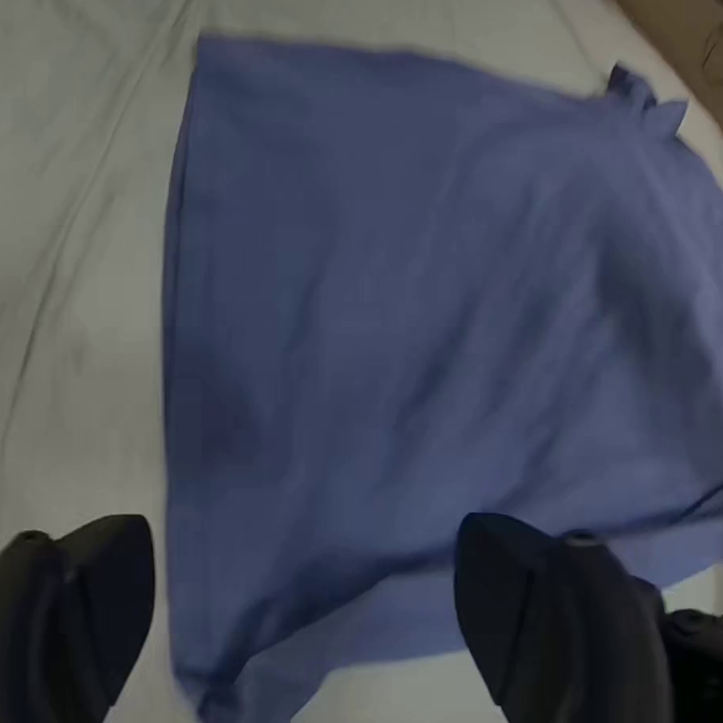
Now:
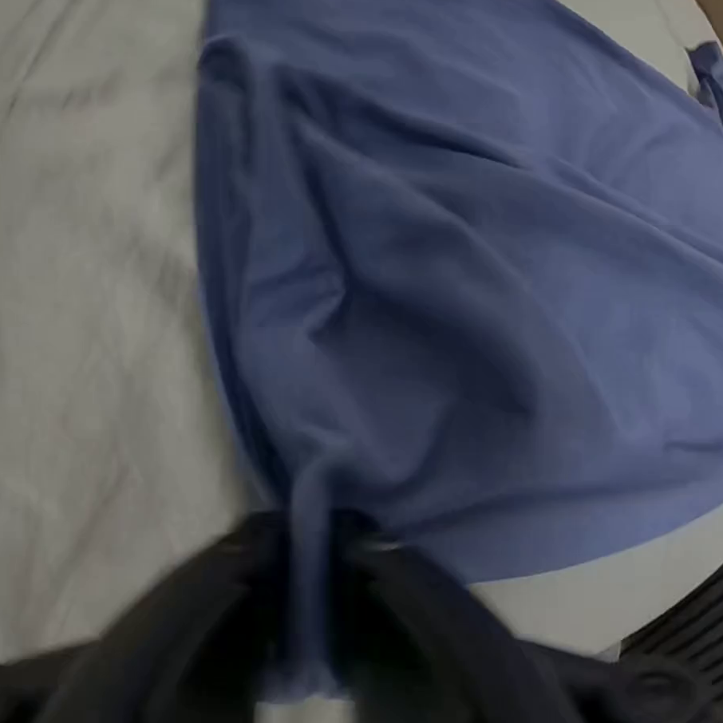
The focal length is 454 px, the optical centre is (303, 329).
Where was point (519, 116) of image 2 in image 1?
[412, 318]
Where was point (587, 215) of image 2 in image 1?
[479, 391]
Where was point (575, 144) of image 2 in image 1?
[472, 324]
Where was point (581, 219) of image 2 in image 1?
[472, 397]
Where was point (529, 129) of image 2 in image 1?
[420, 328]
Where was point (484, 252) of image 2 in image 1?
[365, 455]
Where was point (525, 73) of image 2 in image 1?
[423, 268]
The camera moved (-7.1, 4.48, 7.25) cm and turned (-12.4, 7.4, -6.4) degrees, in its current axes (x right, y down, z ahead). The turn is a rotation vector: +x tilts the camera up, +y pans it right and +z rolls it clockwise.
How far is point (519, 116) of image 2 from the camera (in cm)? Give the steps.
Same point in image 1: (412, 318)
Lens distortion: too large to triangulate
Depth by eye ≈ 18.8 cm
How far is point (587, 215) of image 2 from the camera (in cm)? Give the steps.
Same point in image 1: (479, 391)
Lens distortion: too large to triangulate
Depth by eye ≈ 18.8 cm
